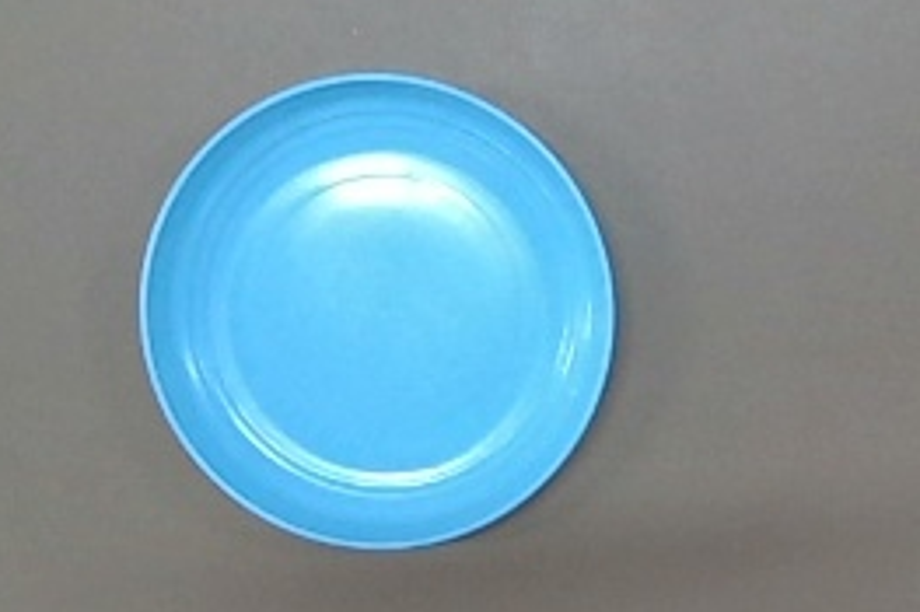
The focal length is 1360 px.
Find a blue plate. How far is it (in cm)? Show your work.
Pixel: (376, 292)
Endpoints: (141, 311), (613, 311)
Apparent span = 613 - 141 = 472 px
True span ≈ 19.7 cm
Depth = focal length · true span / apparent span = 1360 · 19.7 / 472 = 56.8 cm
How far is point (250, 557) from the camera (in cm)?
59.9
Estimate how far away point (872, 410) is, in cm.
58.2
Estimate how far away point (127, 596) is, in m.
0.602
